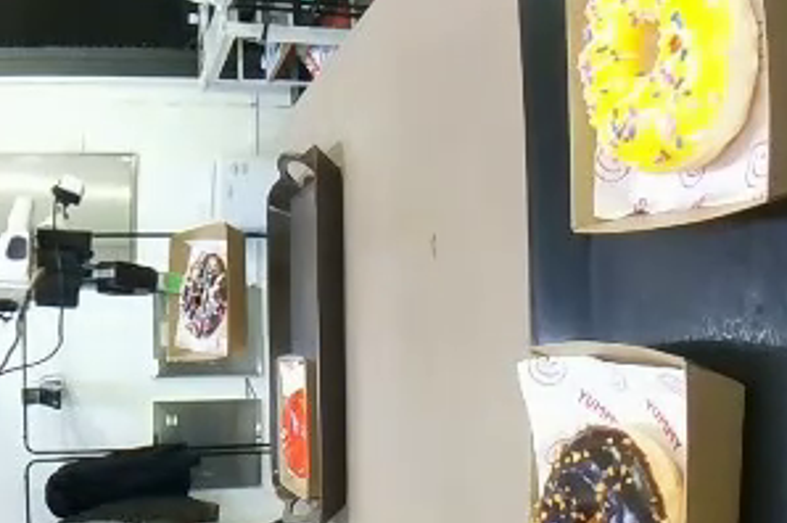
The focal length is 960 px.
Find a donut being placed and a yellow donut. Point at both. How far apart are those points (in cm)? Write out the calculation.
Donut being placed: at (209, 278), depth ≈ 104.5 cm
Yellow donut: at (672, 27), depth ≈ 30.6 cm
Gap across the image ≈ 24.1 cm
Depth gap = 104.5 - 30.6 = 73.9 cm
Straight-line distance = sqrt(gap across the image^2 + depth gap^2) = sqrt(24.1^2 + 73.9^2) = 77.7 cm
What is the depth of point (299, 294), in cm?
108.8
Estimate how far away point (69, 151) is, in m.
4.205
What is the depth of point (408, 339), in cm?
74.0
